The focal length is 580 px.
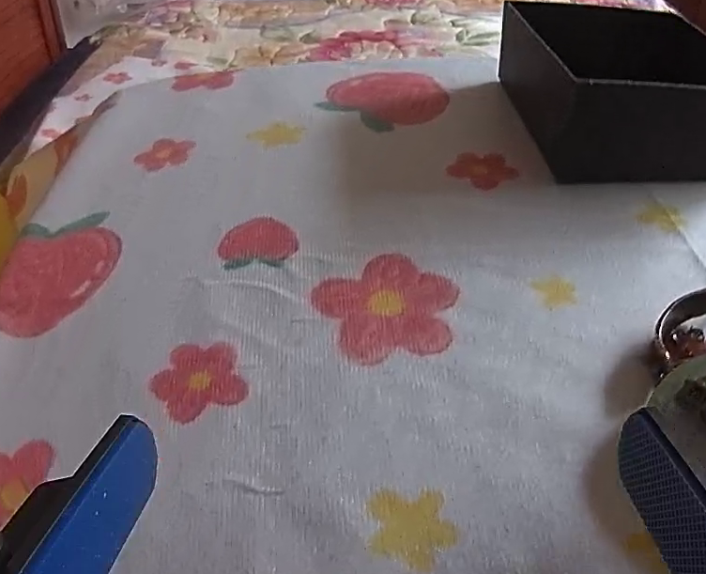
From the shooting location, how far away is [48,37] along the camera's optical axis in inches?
42.93

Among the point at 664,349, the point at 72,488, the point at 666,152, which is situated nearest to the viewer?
the point at 72,488

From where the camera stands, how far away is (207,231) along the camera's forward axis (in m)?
0.257

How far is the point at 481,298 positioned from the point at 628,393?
0.068 m

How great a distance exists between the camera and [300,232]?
0.832 feet

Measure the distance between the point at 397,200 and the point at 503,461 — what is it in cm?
13.9

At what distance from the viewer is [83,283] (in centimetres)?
23.7

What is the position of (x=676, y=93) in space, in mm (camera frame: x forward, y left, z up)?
(231, -152, 90)

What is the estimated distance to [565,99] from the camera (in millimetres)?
243

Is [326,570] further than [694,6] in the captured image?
No

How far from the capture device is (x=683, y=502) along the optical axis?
8.1 centimetres

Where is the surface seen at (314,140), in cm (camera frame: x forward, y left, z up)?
(31.1, 2.2, 8.0)

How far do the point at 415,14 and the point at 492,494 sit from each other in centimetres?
128.5

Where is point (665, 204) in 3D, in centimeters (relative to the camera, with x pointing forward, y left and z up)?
(25.6, -15.5, 4.0)

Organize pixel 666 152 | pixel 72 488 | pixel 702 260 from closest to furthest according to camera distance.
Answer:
pixel 72 488, pixel 702 260, pixel 666 152

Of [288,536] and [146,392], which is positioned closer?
[288,536]

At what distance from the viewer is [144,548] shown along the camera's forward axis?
152 mm

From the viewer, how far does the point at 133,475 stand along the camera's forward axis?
10.2cm

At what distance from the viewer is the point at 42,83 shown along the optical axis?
969mm

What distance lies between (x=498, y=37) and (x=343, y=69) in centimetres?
91.5

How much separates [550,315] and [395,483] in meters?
0.090

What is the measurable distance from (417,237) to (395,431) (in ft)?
0.318
